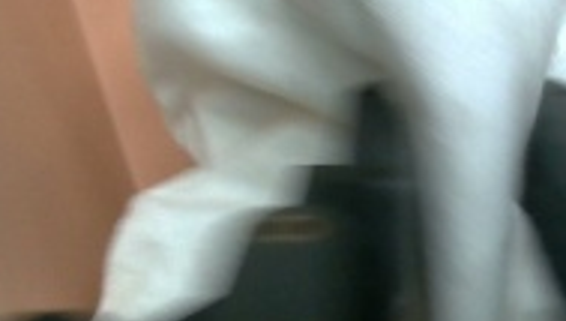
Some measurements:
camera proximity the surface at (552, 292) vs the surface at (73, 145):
the surface at (552, 292)
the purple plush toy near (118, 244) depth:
purple plush toy not found
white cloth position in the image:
(456, 136)
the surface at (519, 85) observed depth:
0.086 metres
